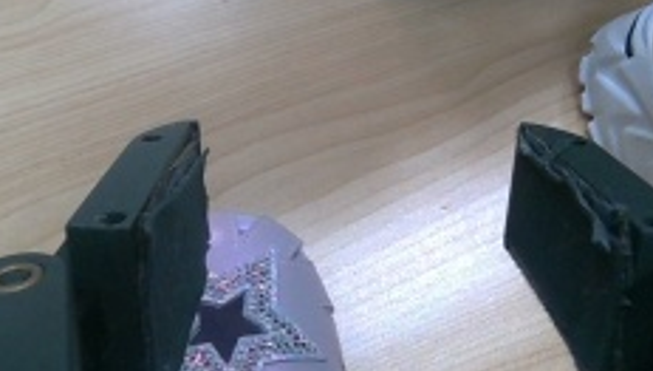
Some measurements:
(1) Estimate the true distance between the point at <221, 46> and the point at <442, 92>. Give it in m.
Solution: around 0.097 m
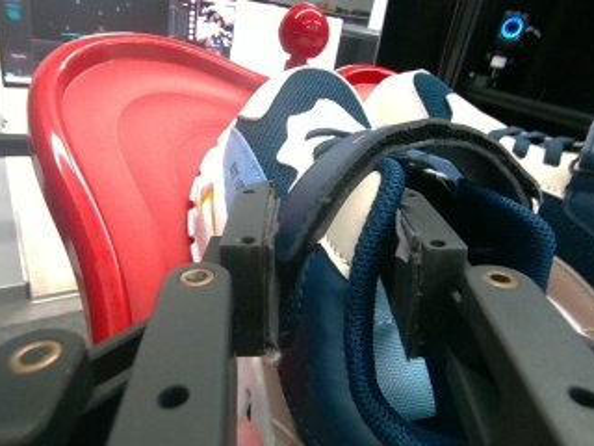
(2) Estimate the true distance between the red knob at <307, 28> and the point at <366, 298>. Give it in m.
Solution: around 0.198 m
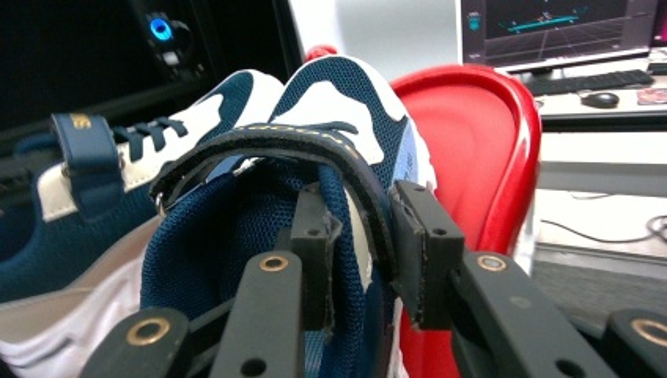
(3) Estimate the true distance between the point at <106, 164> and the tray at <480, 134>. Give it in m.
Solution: around 0.200 m
